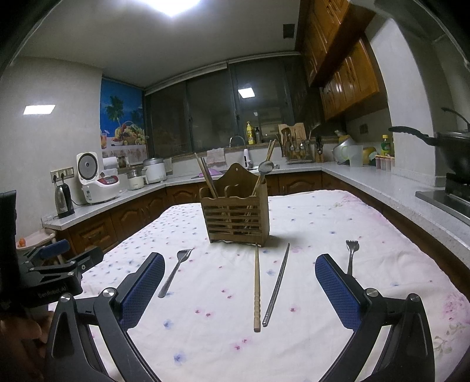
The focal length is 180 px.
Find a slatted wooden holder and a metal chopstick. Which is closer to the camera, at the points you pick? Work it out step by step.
Slatted wooden holder: pixel (229, 222), depth ≈ 41.5 cm
Metal chopstick: pixel (284, 261), depth ≈ 32.5 cm
Depths: 32.5 < 41.5
Answer: metal chopstick
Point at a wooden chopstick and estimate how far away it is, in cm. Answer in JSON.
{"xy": [257, 323], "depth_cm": 19.5}
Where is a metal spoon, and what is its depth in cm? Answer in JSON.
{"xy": [183, 255], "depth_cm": 38.8}
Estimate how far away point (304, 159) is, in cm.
171.3
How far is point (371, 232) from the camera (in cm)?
34.7
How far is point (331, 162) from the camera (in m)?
1.633
